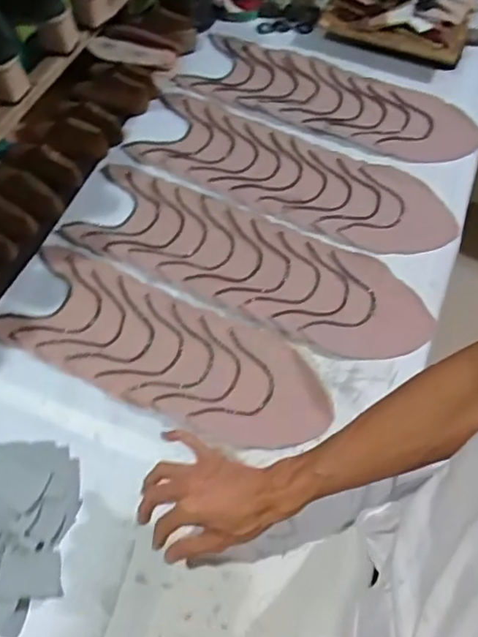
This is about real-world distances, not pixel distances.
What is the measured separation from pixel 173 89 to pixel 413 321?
0.588 m

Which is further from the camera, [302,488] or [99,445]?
[99,445]

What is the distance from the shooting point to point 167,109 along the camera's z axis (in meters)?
1.004

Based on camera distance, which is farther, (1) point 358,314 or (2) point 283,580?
(1) point 358,314

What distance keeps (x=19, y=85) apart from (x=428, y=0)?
2.431 ft

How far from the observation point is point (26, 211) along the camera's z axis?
853 millimetres

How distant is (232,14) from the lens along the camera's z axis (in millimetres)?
1122

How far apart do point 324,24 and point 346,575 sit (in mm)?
939

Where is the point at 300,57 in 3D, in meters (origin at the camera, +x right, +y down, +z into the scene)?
(0.112, -0.480, 1.068)

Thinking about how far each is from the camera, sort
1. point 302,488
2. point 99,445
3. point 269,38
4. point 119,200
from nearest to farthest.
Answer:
1. point 302,488
2. point 99,445
3. point 119,200
4. point 269,38

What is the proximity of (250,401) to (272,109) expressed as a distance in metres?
0.541

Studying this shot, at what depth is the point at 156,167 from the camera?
932 millimetres

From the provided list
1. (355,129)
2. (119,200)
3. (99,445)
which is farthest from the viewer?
(355,129)

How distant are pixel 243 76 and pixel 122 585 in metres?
0.841

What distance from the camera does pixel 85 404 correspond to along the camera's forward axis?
740 millimetres

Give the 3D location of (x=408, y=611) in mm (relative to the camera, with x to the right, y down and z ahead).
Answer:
(131, 226, 451)

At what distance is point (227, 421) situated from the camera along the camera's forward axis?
2.414 feet

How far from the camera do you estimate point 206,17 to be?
1.096 meters

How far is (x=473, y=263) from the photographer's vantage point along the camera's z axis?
72.53 inches

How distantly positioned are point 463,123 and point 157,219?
563mm

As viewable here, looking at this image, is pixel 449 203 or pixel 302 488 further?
pixel 449 203

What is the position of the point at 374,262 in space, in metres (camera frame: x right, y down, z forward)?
(0.199, -0.082, 0.856)

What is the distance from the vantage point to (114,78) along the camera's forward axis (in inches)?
38.78
